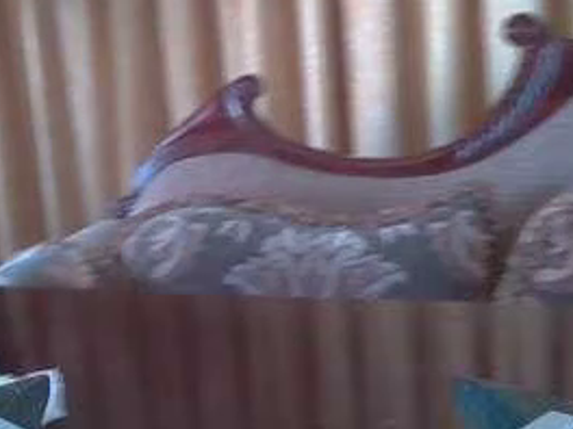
1. Depth order question: does the surface at 111,161 come after the surface at 92,261 going away from the camera?
Yes
2. whats closer to the camera the surface at 161,5 or the surface at 535,343
surface at 535,343
3. what depth is the surface at 159,174 at
(Unit: m) Leave out the unit.
1.85
4. Estimate the camera's range to the surface at 146,241. (Unit: m) Leave out the unit.
1.61
5. What's the camera depth reading for the surface at 472,241? (Unit: m) Leave out the unit.
1.49
